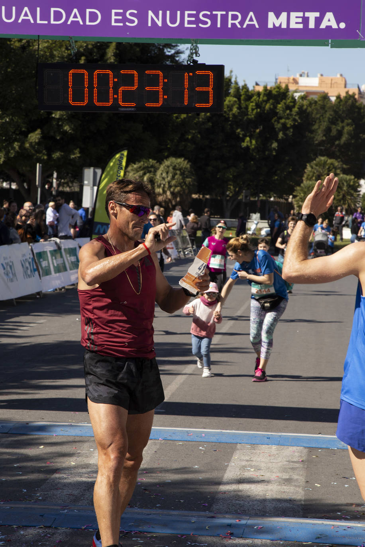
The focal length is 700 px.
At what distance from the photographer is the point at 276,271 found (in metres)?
8.75

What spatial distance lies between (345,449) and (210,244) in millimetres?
7753

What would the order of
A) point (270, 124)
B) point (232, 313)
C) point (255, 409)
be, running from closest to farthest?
point (255, 409) → point (232, 313) → point (270, 124)

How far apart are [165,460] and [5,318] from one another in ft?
26.5

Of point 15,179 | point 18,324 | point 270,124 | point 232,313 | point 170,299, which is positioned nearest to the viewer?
point 170,299

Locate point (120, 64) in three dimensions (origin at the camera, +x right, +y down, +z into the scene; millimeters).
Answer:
(-679, -2306, 7699)

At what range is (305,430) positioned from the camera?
6.36 m

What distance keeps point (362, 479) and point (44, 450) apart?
3063 mm

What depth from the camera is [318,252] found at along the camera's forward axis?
29781 mm

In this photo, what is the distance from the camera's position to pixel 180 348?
34.7ft

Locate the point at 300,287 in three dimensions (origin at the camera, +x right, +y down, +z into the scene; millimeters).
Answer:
(3529, 422, 20844)

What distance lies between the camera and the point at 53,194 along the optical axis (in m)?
34.6

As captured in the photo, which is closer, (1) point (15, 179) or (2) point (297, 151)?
(1) point (15, 179)

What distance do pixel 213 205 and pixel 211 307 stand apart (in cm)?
5812

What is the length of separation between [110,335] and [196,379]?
16.5ft

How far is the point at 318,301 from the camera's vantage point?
17.5m

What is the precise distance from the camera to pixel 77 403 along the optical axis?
23.4 ft

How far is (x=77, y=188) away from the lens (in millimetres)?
53469

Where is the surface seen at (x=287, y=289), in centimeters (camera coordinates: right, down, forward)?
(135, 20, 895)

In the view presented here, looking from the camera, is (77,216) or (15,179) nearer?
(77,216)

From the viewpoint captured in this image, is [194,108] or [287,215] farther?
[287,215]

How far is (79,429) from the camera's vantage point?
20.0 ft

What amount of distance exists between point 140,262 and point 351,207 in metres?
51.0
